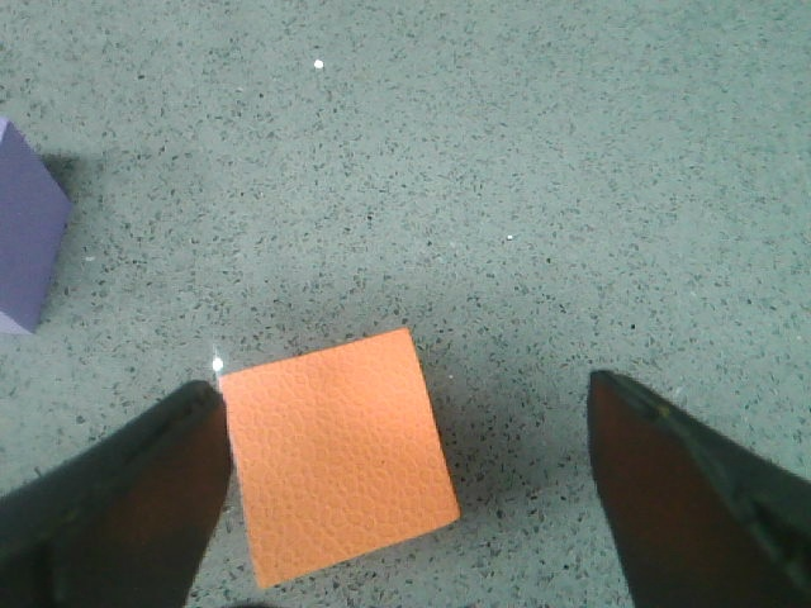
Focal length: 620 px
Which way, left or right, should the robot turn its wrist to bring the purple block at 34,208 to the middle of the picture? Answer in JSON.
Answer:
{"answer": "left"}
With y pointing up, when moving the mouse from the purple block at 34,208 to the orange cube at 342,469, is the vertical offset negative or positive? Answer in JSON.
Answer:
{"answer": "negative"}
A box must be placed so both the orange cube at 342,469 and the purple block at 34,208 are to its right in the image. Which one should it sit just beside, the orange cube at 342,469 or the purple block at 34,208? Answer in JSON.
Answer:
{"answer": "the purple block"}
